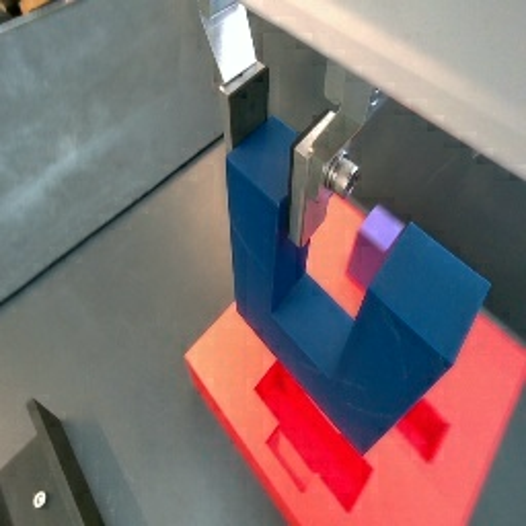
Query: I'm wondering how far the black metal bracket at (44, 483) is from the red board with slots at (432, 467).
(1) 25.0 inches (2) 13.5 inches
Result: 2
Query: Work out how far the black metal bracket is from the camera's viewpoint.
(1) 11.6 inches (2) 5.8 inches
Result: 1
